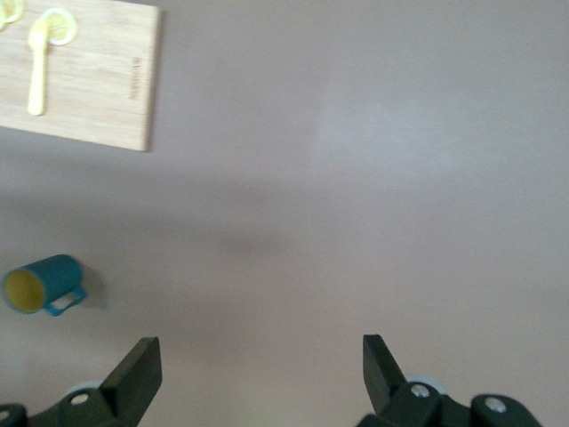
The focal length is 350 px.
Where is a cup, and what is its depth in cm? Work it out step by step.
Pixel: (32, 286)
Endpoints: (35, 263), (53, 315)
Span in pixels = sqrt((53 - 35)^2 + (315 - 263)^2) = 55 px
Physical span ≈ 10.2 cm
Depth = focal length * physical span / span in pixels = 350 * 10.2 / 55 = 64.9 cm
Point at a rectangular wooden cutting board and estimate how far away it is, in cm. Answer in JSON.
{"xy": [100, 76], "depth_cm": 59.3}
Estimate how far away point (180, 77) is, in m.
0.593
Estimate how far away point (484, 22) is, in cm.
52.6
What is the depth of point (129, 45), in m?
0.580
